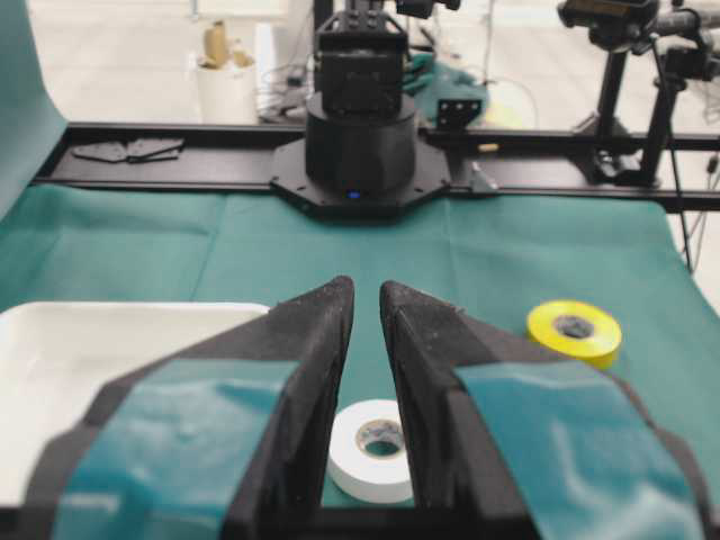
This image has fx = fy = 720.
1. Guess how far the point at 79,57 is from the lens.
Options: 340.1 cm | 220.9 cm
340.1 cm
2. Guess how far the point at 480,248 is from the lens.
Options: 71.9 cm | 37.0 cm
71.9 cm
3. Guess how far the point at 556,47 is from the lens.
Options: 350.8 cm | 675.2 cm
350.8 cm
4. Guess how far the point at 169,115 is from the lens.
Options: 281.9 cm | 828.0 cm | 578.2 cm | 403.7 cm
281.9 cm
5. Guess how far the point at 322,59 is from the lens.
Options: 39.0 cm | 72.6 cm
72.6 cm
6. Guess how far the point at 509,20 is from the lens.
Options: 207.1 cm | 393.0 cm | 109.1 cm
393.0 cm
